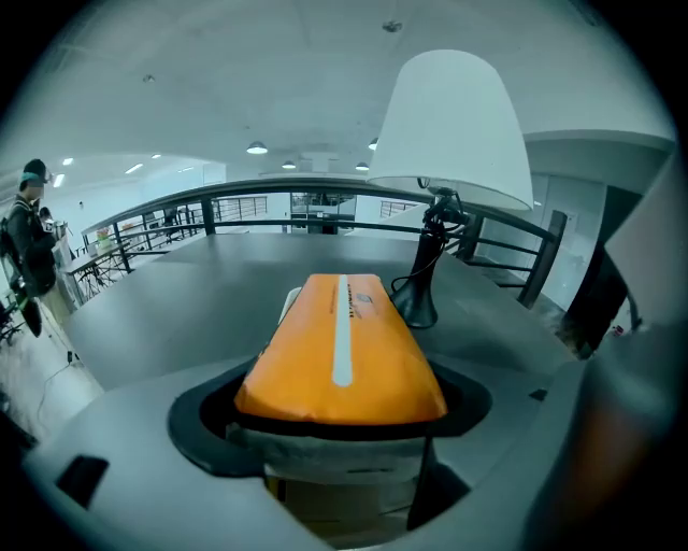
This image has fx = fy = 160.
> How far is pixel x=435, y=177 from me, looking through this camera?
10.2 centimetres
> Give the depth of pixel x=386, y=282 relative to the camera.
37.7 centimetres
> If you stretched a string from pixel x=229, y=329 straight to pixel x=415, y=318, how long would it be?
28.5 centimetres
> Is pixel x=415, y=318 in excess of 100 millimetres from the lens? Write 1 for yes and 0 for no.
1
